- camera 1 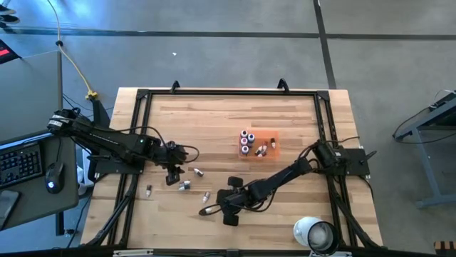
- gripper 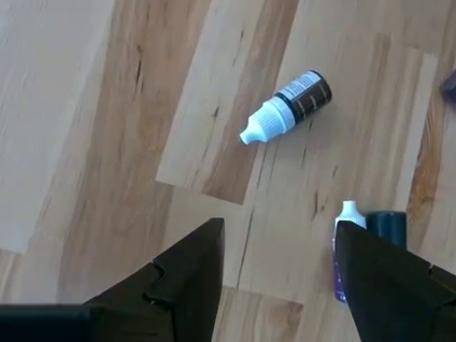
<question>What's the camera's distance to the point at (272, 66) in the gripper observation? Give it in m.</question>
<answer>approx. 0.182 meters</answer>
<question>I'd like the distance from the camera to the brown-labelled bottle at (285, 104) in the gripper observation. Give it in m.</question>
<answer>approx. 0.164 meters</answer>
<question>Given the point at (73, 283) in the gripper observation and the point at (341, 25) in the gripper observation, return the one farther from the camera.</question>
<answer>the point at (341, 25) in the gripper observation</answer>
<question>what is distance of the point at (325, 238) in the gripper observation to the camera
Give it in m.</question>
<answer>approx. 0.176 meters</answer>
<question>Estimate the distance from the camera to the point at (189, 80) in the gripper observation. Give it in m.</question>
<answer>approx. 0.177 meters</answer>
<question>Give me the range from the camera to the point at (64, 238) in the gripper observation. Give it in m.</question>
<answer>approx. 0.164 meters</answer>
